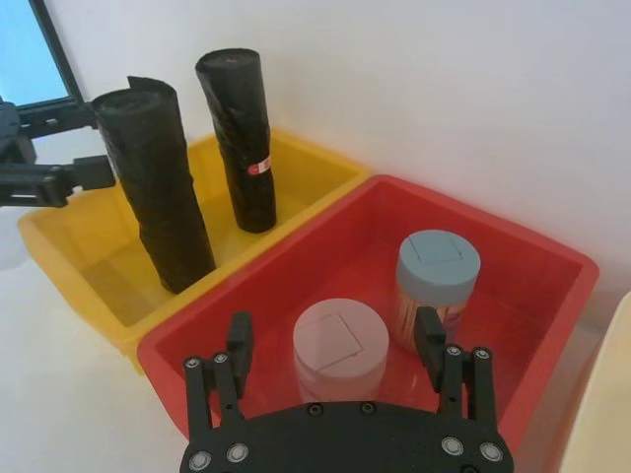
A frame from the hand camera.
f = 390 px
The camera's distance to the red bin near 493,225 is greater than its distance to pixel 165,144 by 42mm.
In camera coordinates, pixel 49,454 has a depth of 239mm.
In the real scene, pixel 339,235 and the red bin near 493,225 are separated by 113mm, point to point.
